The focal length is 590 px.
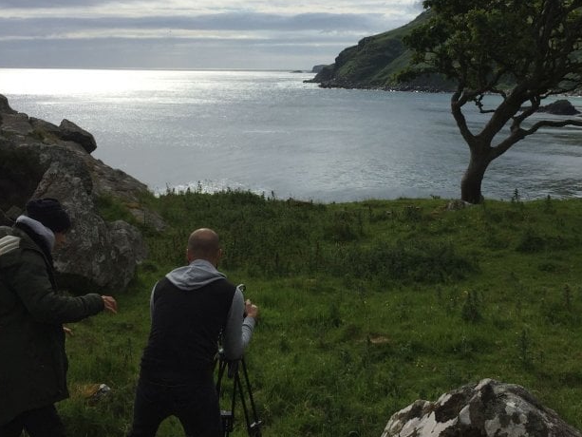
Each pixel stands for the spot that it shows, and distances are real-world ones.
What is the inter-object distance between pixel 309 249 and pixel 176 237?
14.7ft

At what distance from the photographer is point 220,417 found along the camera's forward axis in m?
5.88

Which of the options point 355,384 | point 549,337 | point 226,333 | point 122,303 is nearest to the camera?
point 226,333

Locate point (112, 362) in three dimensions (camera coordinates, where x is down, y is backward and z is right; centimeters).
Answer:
(243, -1056, -301)

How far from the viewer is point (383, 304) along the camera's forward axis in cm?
1446

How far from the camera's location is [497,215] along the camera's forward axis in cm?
2245

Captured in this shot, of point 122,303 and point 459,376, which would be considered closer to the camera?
point 459,376

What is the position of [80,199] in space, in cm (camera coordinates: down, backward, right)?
(-56, -1644, -565)

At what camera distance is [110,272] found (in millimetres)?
15457

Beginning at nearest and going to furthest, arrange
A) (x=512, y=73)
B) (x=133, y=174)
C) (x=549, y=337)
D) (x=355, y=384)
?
(x=355, y=384), (x=549, y=337), (x=512, y=73), (x=133, y=174)

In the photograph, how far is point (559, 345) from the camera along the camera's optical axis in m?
11.9

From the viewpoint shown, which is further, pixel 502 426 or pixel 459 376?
pixel 459 376

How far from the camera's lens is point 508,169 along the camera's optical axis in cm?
5412

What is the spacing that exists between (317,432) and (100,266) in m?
8.56

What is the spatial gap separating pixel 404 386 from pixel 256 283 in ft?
22.5

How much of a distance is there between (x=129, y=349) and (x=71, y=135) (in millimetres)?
22745

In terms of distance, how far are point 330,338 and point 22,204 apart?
12250 millimetres

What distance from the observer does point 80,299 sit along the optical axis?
5804 millimetres

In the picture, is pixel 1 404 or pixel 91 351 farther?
pixel 91 351

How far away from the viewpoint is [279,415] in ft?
30.5

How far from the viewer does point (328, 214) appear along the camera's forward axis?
2555 centimetres

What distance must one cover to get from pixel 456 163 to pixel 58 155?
147ft

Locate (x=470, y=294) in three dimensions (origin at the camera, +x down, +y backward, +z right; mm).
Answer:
(1888, -14447, 4448)
